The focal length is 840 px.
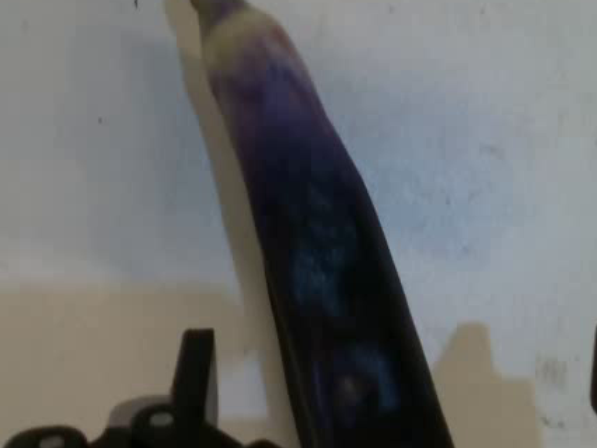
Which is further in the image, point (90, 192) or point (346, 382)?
point (90, 192)

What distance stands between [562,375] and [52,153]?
159 millimetres

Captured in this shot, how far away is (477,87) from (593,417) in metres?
0.100

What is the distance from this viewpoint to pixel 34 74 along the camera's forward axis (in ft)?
0.787

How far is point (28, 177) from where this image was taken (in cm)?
23.8

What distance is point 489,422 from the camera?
247mm

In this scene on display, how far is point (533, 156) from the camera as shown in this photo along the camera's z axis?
25.2 centimetres

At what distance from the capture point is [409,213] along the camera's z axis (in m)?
0.248

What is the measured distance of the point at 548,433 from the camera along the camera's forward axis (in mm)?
249

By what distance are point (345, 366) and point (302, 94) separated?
0.224ft

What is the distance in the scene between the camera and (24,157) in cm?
23.8

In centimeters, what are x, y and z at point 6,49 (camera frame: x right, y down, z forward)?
(-8.4, -5.0, 23.9)

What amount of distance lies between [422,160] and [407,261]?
3.0 centimetres

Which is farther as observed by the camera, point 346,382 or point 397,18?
point 397,18

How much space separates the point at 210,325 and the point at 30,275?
0.053 m

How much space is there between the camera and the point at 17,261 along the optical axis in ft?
0.778

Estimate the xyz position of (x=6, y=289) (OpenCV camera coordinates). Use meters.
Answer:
(-0.083, 0.018, 0.236)

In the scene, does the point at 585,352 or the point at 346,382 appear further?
the point at 585,352

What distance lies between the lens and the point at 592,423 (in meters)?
0.250

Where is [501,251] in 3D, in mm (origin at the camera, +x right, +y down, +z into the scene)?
(58, 8, 250)

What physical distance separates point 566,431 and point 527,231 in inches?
2.27
